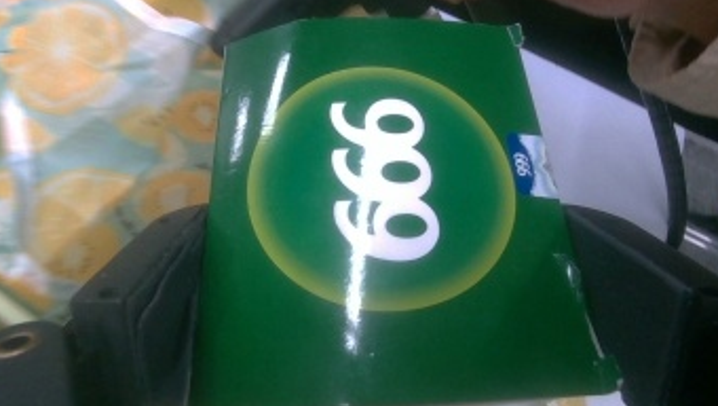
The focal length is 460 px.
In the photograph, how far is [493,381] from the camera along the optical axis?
0.075 m

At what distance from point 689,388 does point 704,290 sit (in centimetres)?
1.5

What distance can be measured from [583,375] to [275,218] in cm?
5.9

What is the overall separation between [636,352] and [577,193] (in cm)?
29.6

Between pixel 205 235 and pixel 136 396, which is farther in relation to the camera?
pixel 205 235

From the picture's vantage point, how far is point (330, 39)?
0.096 m

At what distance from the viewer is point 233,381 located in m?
0.074

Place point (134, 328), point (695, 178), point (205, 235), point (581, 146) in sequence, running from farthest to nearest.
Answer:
point (695, 178), point (581, 146), point (205, 235), point (134, 328)

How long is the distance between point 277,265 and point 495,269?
0.126 ft

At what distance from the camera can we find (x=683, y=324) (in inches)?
2.58

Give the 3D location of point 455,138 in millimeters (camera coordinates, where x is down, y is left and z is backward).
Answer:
(-13, -19, -91)

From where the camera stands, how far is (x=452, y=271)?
81 millimetres

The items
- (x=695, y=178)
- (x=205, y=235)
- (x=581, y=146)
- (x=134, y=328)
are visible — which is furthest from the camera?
(x=695, y=178)

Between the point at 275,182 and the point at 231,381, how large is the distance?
3.5 centimetres

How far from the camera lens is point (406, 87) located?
94 millimetres

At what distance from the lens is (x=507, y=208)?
0.287 ft

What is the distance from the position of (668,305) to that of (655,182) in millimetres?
349

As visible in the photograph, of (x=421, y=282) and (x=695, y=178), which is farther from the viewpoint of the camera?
(x=695, y=178)

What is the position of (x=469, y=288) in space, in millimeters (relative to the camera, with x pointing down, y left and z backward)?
(15, -19, -80)

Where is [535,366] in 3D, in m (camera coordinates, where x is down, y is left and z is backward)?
(0.027, -0.029, -0.077)

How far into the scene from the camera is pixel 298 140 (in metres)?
0.088

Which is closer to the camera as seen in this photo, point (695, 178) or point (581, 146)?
point (581, 146)

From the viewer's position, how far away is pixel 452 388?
0.243 feet
